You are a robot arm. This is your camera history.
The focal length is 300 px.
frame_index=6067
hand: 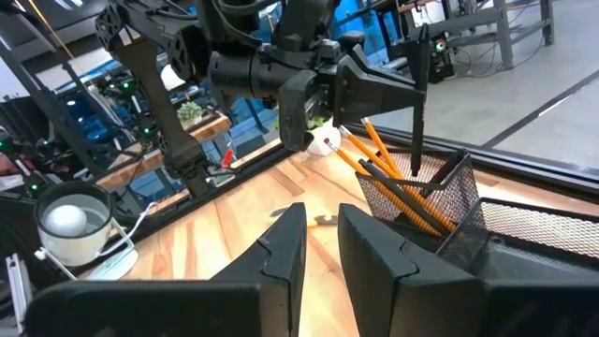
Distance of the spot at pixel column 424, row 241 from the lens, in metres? 0.319
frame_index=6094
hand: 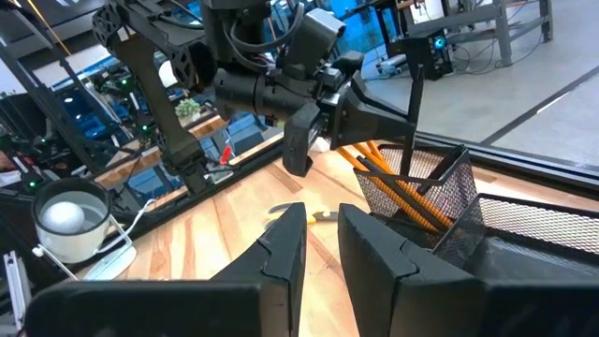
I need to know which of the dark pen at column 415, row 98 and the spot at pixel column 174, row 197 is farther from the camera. spot at pixel column 174, row 197
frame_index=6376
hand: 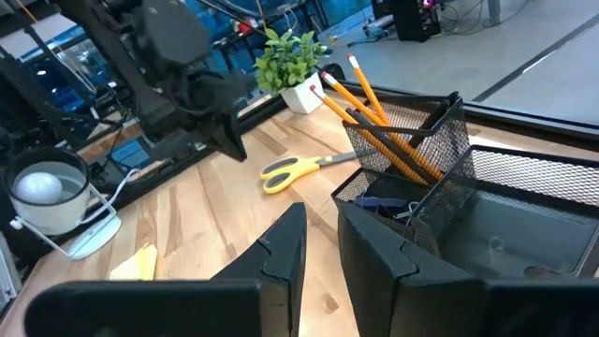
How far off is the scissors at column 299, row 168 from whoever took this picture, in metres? 0.468
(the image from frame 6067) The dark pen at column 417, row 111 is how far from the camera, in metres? 0.266
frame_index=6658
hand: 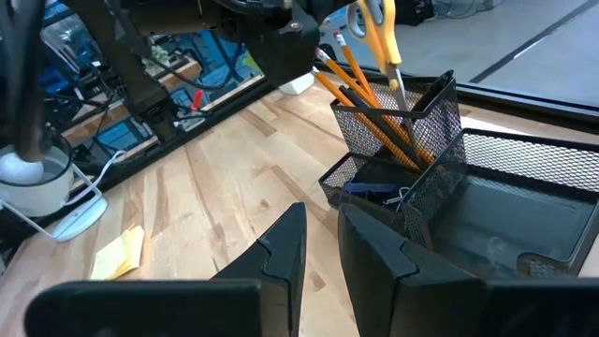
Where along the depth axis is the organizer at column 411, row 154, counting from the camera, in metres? 0.287
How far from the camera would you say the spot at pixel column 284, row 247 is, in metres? 0.072
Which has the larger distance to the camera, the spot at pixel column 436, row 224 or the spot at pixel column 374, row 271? spot at pixel column 436, row 224
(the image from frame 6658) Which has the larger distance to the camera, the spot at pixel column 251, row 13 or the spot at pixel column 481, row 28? spot at pixel column 481, row 28
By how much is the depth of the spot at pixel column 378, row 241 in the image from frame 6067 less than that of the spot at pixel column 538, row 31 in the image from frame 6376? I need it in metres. 2.199
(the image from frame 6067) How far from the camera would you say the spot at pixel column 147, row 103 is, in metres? 0.594
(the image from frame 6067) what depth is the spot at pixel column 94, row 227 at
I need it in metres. 0.526
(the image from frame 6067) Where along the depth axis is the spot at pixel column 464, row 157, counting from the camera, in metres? 0.273
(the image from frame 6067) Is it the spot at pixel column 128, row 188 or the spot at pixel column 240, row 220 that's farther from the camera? spot at pixel column 128, row 188
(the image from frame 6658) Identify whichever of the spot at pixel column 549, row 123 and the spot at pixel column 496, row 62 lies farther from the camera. spot at pixel column 496, row 62
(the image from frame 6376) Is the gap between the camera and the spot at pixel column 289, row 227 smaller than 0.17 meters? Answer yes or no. yes
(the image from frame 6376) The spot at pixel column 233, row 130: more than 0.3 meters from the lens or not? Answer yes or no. yes
